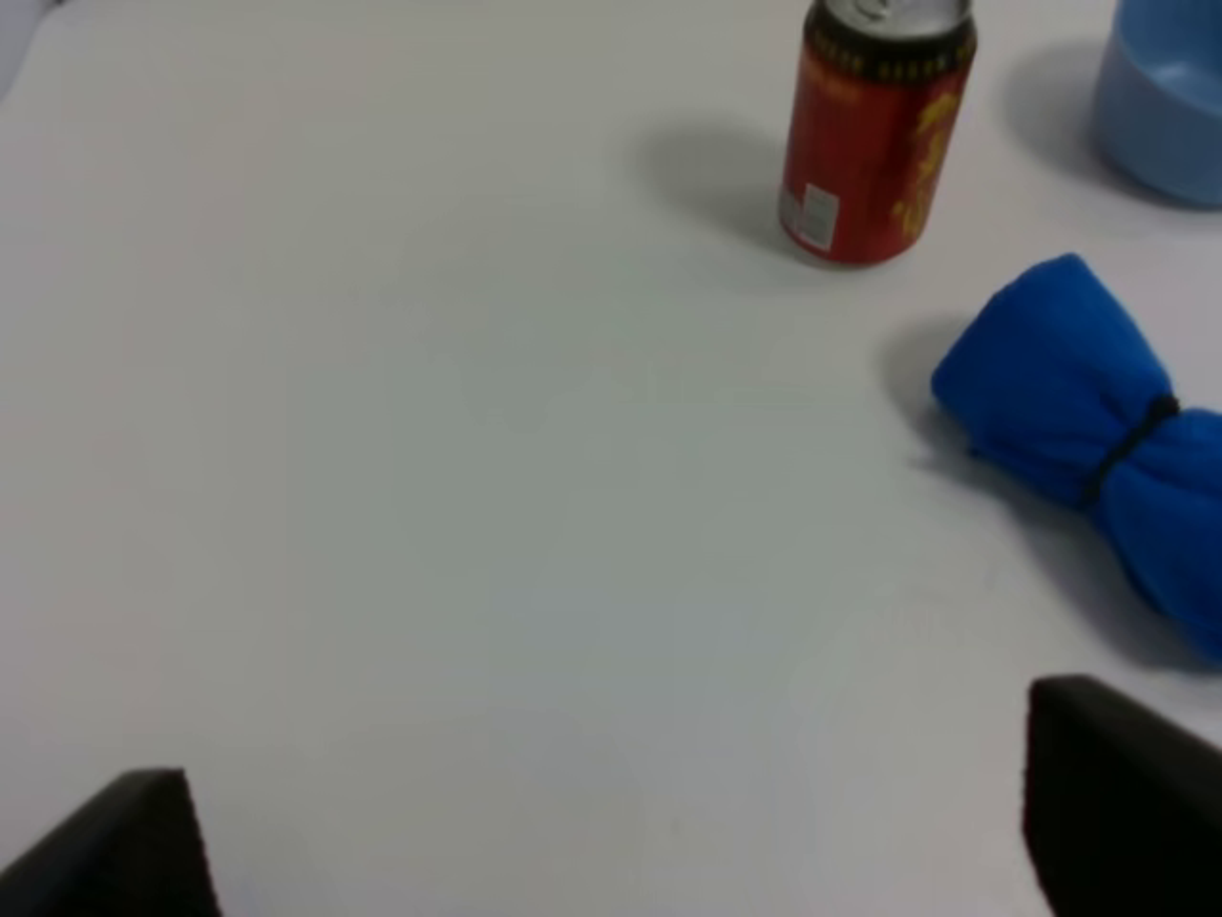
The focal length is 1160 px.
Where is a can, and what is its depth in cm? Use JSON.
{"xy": [884, 65], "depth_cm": 42.6}
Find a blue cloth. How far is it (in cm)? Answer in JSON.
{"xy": [1054, 373], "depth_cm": 40.7}
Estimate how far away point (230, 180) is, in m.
0.536
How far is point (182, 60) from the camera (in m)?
0.592
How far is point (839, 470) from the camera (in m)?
0.440
